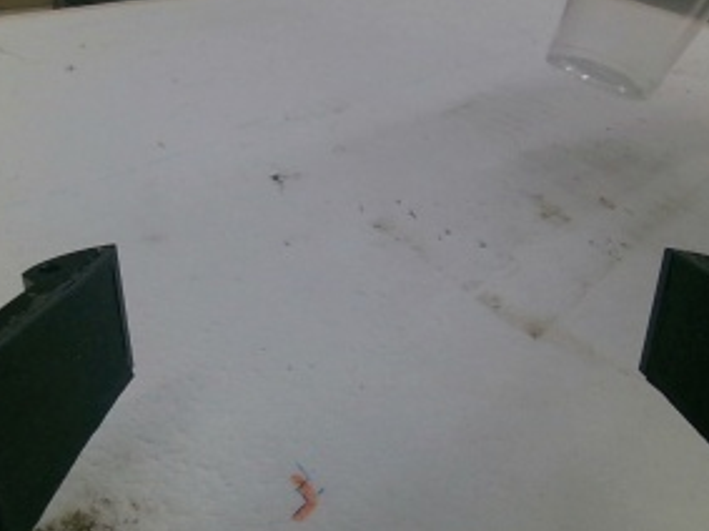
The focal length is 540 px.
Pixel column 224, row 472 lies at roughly 127 mm from the camera.
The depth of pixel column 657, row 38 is 212 mm.
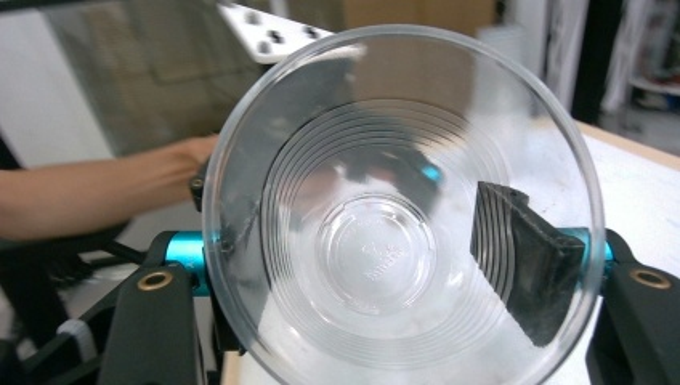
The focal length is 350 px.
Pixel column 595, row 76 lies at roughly 1234 mm from the camera.
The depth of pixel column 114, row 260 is 1908 mm.
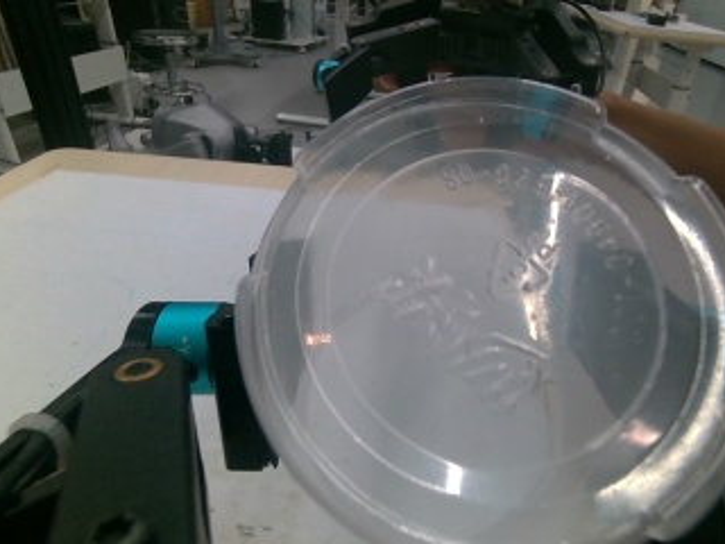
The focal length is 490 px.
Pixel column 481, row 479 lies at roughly 62 mm from the camera.
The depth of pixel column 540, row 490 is 60 mm.
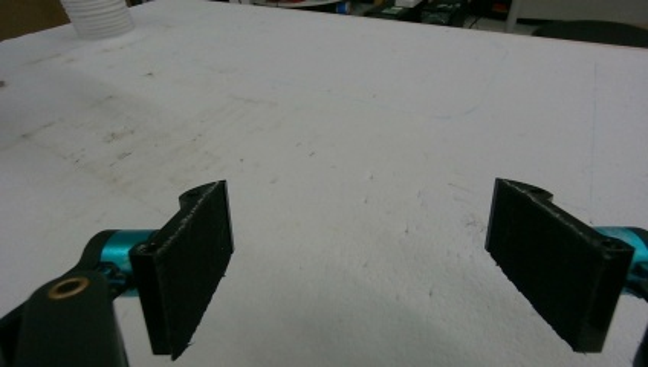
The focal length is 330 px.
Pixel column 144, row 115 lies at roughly 262 mm from the camera.
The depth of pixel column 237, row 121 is 244 mm.
